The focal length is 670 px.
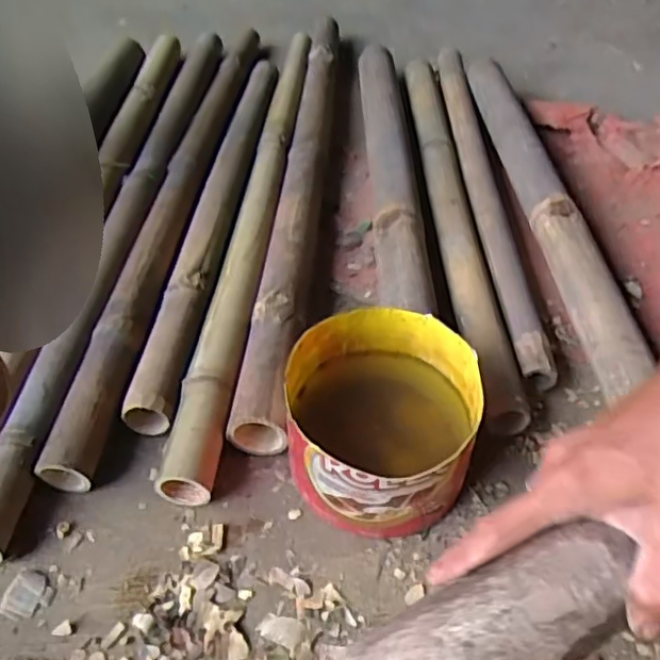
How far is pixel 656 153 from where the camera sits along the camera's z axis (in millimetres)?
808

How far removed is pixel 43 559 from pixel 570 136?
75.8 cm

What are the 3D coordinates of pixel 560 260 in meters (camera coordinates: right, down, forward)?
(0.227, -0.069, 0.660)

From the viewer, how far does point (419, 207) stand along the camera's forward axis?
0.698 metres

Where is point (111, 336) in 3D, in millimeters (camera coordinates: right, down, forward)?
(-192, 6, 587)

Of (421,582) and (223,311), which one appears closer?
(421,582)

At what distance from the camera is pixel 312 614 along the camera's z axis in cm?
46.5

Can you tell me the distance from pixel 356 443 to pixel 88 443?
0.208m

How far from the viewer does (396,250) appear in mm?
652

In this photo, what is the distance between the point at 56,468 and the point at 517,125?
25.64 inches

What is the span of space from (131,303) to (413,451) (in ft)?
0.950

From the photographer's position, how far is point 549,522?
0.317 m

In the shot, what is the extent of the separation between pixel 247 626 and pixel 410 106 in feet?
2.110

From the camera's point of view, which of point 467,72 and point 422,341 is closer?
point 422,341

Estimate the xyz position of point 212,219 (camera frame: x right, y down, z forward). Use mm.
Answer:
(-124, -116, 703)

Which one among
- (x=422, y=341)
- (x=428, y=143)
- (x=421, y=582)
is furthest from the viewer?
(x=428, y=143)

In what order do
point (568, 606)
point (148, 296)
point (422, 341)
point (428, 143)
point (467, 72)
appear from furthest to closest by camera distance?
1. point (467, 72)
2. point (428, 143)
3. point (148, 296)
4. point (422, 341)
5. point (568, 606)

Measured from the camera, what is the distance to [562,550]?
31.4 centimetres

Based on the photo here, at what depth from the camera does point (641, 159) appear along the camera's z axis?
2.676 feet

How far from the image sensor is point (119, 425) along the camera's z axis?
0.555m

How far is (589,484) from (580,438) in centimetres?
2.4

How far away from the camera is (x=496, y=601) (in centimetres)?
30.5

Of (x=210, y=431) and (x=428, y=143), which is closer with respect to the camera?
(x=210, y=431)
